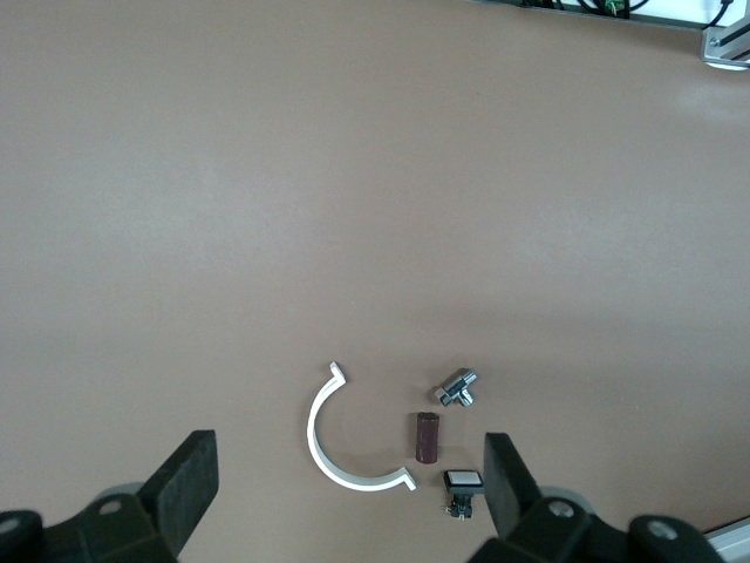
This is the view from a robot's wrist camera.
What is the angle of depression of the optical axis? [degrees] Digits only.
85

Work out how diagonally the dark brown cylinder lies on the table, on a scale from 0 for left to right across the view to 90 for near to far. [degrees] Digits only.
86

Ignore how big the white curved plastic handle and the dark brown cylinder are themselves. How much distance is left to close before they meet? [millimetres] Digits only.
20

